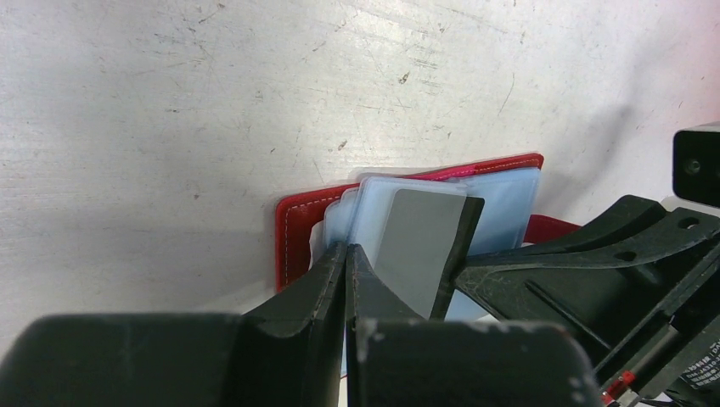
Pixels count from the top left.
(1) need distance the spot at (290,106) to the spot at (260,108)
In centimetres, please.
Solution: around 1.0cm
(2) how much farther is the spot at (587,184) compared to the spot at (91,271)
In centimetres, please.
Solution: around 16.1cm
(3) Distance, the spot at (587,184) to the spot at (160,147) (centimetres)?
Solution: around 27.8cm
(4) Find the distance between the spot at (91,271) and the spot at (341,158). In centimetres, please.
Solution: around 8.6cm
(5) Give me the depth of the spot at (260,108). In centimetres, please.
Solution: around 11.2cm
(6) What's the range from the camera to the spot at (290,106) (centimetres)?
Solution: around 11.7cm
